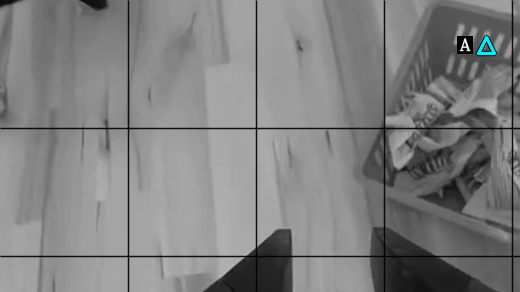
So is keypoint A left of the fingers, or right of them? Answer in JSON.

{"value": "right"}

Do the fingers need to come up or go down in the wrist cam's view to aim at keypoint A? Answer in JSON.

{"value": "up"}

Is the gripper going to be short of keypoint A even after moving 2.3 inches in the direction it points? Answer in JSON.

{"value": true}

